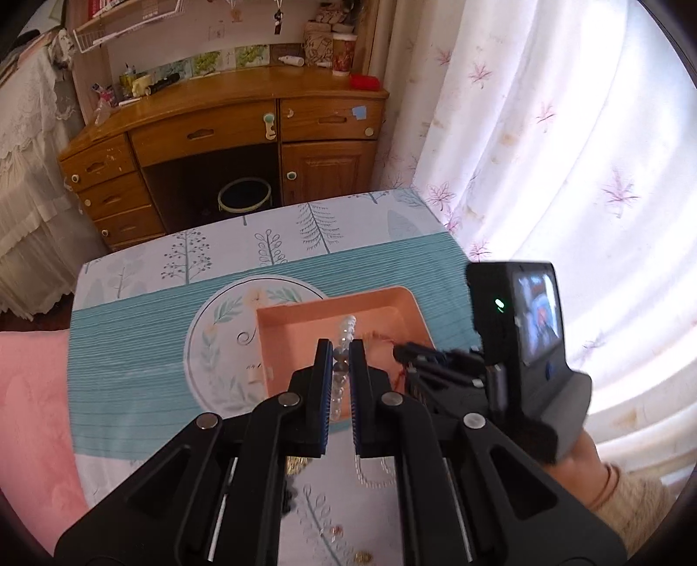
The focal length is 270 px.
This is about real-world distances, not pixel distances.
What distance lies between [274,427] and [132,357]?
0.325 metres

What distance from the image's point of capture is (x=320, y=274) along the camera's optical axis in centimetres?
36.1

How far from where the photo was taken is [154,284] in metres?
0.322

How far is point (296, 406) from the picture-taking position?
0.075 meters

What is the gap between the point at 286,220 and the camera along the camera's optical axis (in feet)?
1.362

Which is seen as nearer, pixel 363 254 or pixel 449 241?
pixel 363 254

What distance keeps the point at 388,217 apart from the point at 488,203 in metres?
0.218

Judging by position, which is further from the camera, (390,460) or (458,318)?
(458,318)

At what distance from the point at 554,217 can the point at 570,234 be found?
3.8cm

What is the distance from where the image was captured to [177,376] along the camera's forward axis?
0.257 meters

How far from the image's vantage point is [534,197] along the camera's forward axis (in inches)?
13.57

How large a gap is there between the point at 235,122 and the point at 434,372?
0.819 metres

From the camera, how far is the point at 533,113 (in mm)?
305

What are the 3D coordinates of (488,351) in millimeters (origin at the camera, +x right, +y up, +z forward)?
(75, -39, 118)

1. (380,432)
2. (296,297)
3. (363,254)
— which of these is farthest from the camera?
(363,254)

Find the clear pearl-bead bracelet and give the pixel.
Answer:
(348,328)

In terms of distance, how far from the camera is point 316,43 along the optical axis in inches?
31.48

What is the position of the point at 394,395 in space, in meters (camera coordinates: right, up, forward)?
(0.018, -0.040, 0.081)
